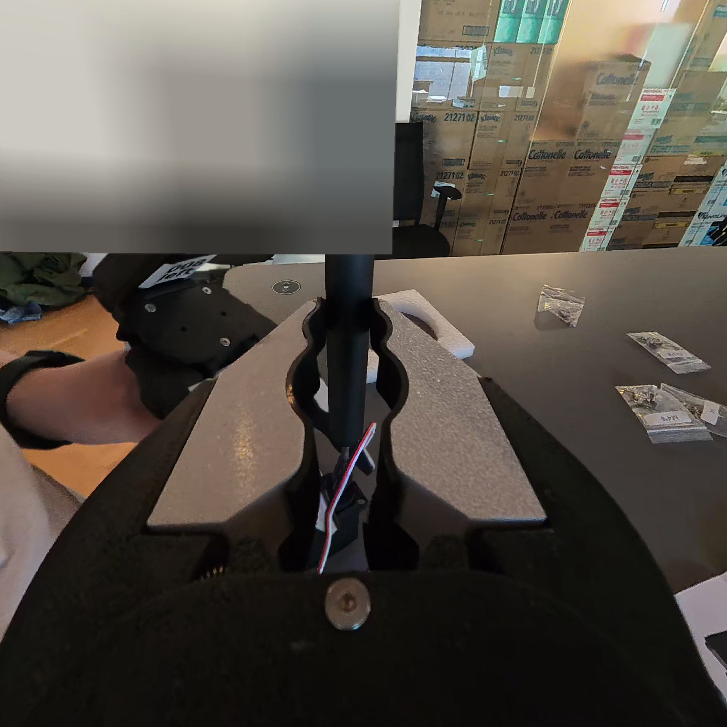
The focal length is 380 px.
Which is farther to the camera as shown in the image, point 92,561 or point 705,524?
point 705,524

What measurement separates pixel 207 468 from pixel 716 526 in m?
0.327

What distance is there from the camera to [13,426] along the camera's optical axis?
0.226m

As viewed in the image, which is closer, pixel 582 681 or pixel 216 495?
pixel 582 681

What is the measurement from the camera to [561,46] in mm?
2160

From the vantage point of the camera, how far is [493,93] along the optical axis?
2245 mm

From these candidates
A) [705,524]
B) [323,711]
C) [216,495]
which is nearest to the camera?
[323,711]

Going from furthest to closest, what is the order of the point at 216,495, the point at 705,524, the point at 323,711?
the point at 705,524, the point at 216,495, the point at 323,711

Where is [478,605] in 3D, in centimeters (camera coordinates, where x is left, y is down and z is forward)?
(-1.5, 3.1, 5.3)

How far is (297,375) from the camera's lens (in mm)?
98

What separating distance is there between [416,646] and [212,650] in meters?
0.024

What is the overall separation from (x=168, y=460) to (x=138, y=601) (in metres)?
0.025

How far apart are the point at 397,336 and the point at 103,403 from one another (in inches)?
7.55

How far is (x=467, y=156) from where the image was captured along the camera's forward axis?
2464 mm

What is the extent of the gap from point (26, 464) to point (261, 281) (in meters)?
0.316

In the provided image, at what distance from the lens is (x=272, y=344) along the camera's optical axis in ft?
0.348

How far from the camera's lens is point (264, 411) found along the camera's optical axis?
3.39 inches

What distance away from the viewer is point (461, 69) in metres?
2.128

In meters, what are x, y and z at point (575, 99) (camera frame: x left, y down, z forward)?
(-1.343, -1.697, 2.370)

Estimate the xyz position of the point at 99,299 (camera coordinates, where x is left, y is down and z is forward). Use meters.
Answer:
(0.146, -0.036, 0.205)

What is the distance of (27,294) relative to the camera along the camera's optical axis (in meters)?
2.074

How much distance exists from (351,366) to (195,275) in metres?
0.167
